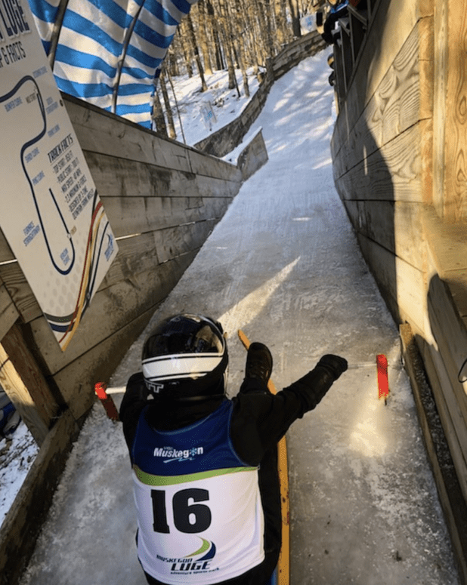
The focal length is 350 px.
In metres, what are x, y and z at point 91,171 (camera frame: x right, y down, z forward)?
(-1.31, -1.11, 3.23)

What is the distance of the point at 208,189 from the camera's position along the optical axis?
6.88 metres

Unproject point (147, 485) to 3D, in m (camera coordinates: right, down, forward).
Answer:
(-0.33, 0.74, 1.35)

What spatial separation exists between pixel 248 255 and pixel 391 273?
2704mm

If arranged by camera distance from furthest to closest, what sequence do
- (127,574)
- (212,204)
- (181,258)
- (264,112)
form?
(264,112) > (212,204) > (181,258) > (127,574)

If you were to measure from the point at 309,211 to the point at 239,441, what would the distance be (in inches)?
233

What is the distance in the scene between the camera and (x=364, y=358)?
2893mm

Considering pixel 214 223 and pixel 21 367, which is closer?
pixel 21 367

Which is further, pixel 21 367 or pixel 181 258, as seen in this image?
pixel 181 258

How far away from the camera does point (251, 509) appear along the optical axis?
1421mm

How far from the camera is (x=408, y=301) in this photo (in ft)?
8.39

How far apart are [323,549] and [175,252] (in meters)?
3.94

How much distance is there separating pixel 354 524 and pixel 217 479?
3.47 feet

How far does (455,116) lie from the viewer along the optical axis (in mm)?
1671

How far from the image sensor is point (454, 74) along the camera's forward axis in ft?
5.24

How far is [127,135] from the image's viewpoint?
397 centimetres

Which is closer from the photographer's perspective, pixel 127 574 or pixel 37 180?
pixel 127 574

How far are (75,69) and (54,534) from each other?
17.4 ft

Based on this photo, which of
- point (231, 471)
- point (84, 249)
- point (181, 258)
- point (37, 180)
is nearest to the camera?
point (231, 471)

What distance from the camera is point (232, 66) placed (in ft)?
75.5

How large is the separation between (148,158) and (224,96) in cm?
2263

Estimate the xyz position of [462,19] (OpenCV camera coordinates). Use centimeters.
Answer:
(99, -118, 152)

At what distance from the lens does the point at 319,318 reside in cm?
356
